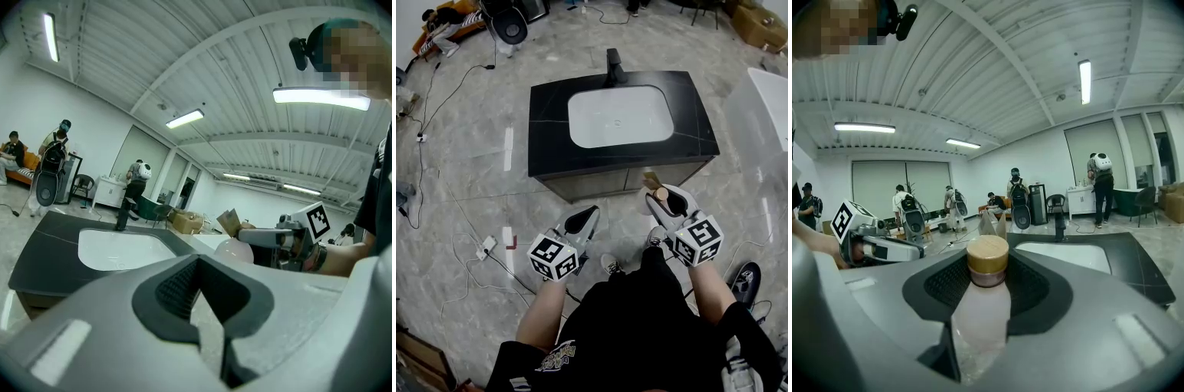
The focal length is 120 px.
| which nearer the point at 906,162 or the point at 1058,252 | The point at 1058,252 |
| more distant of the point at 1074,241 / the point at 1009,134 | The point at 1009,134 |
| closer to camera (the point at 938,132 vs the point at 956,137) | The point at 938,132 |
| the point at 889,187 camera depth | 3.08m |
